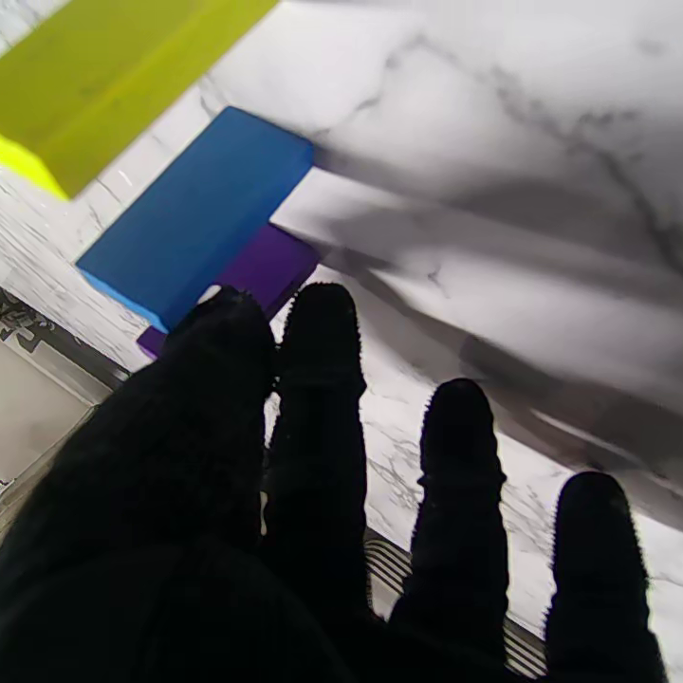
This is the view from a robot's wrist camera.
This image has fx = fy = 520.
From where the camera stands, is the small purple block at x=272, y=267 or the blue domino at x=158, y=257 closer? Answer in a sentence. In this photo, of the small purple block at x=272, y=267 and the blue domino at x=158, y=257, the one closer to the camera is the blue domino.
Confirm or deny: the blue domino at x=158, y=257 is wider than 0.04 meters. no
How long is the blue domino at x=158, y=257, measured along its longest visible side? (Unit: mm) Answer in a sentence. Tip to tip, the blue domino at x=158, y=257 measures about 43 millimeters.
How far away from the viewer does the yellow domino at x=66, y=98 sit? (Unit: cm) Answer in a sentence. Seen from the camera, the yellow domino at x=66, y=98 lies at a depth of 6.2 centimeters.
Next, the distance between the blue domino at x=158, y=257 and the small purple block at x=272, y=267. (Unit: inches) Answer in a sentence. In the real scene, the blue domino at x=158, y=257 and the small purple block at x=272, y=267 are separated by 1.6 inches, point to point.
